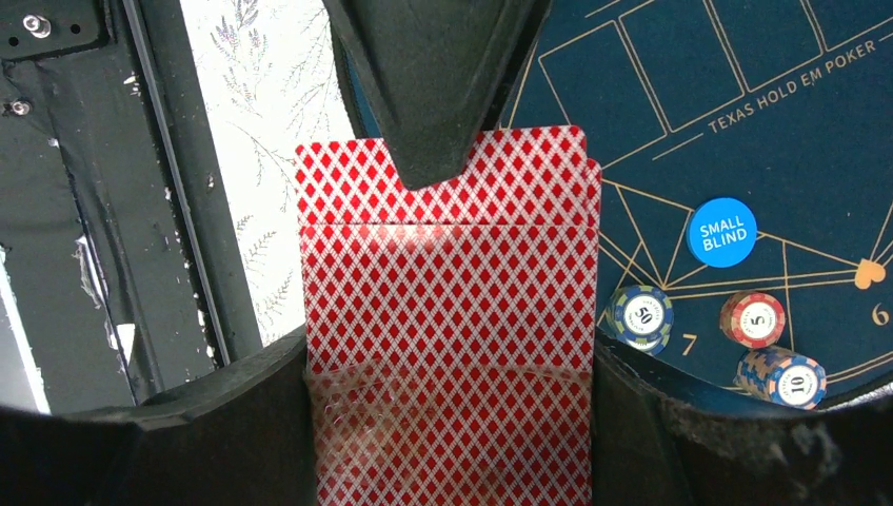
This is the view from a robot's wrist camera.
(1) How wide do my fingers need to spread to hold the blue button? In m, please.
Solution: 0.050 m
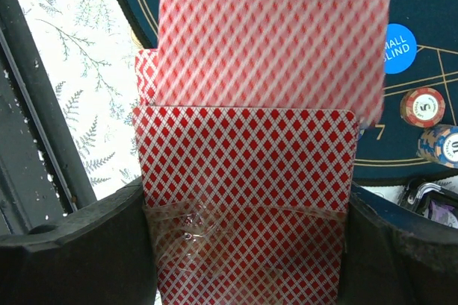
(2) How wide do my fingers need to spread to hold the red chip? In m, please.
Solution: 0.044 m
